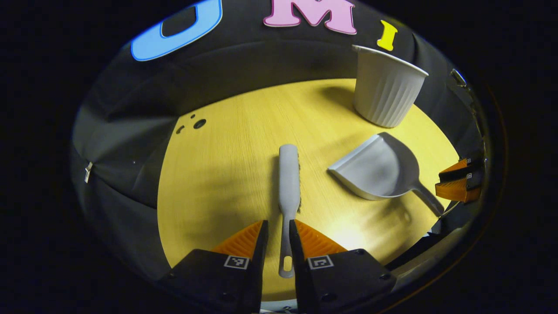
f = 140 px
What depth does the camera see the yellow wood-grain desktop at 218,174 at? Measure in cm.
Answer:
about 27.0 centimeters
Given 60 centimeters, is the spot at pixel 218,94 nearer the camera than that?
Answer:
yes
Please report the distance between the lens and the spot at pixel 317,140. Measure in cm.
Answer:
about 29.8 centimeters
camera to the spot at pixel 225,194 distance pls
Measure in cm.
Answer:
about 24.6 centimeters
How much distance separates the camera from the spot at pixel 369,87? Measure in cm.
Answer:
about 24.9 centimeters
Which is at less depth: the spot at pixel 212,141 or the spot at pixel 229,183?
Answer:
the spot at pixel 229,183
